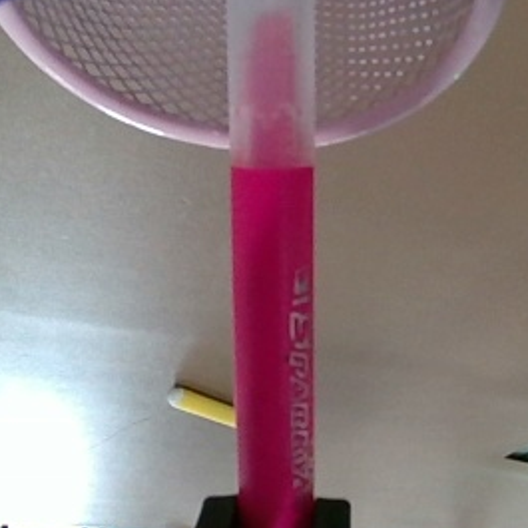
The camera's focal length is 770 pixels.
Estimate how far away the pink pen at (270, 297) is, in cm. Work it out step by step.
Physical size ~ 1.4 cm
Endpoints: (234, 297), (314, 298)
Size in pixels = sqrt((314 - 234)**2 + (298 - 297)**2) = 80 px
Depth = focal length * physical size / size in pixels = 770 * 1.4 / 80 = 13.5 cm
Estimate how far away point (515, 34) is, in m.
0.269
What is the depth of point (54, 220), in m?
0.382
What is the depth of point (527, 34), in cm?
26.9
